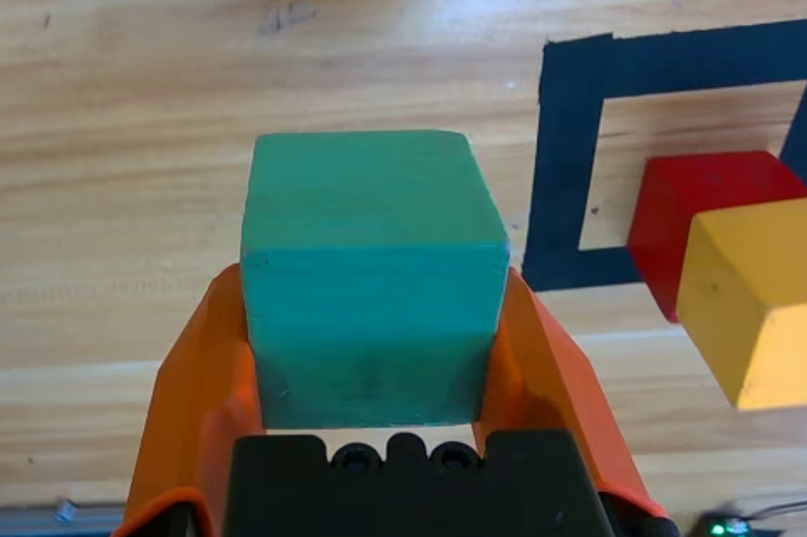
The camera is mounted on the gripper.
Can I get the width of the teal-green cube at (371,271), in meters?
around 0.040 meters
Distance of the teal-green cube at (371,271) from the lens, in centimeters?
around 10.0 centimeters
